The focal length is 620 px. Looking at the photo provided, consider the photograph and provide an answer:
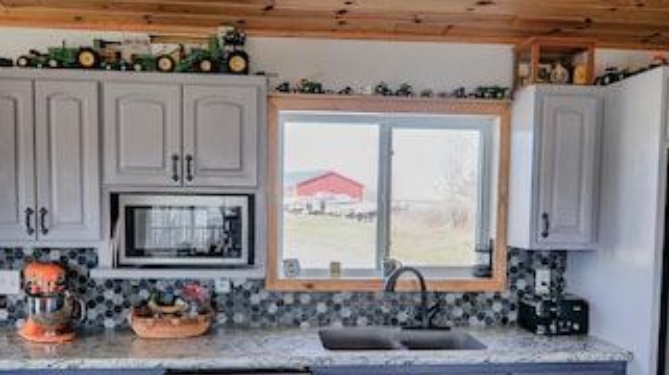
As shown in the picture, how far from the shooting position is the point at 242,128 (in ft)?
9.69

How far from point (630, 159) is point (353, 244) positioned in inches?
55.3

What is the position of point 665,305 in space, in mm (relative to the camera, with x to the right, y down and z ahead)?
(1401, 503, 2605)

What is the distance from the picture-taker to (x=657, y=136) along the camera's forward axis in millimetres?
2632

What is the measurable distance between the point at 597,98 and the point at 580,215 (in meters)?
0.57

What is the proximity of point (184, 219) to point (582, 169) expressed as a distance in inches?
76.2

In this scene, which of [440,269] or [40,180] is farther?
[440,269]

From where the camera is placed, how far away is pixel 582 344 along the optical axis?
284 centimetres

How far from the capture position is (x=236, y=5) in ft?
9.95

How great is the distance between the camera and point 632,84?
2866 millimetres

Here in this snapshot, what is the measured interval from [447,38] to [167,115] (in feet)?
4.89

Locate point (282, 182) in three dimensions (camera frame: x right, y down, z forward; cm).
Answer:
(-27, -2, 332)

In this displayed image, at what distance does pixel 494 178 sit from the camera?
335 cm

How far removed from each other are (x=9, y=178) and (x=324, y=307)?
1.62 m

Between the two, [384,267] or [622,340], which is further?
[384,267]

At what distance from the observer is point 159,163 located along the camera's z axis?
2905 mm

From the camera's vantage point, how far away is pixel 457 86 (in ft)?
11.0

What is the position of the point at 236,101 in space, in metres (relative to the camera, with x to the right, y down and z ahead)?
(-0.46, -0.39, 2.96)

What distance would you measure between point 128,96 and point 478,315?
6.82 feet

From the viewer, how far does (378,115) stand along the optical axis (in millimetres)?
3396

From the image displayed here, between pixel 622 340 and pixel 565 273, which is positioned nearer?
pixel 622 340
